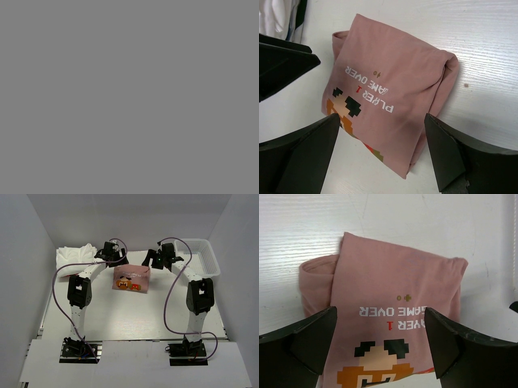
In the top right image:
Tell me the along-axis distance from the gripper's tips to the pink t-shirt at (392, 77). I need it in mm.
Approximately 111 millimeters
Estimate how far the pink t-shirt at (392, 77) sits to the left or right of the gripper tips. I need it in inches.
Right: 0.5 inches
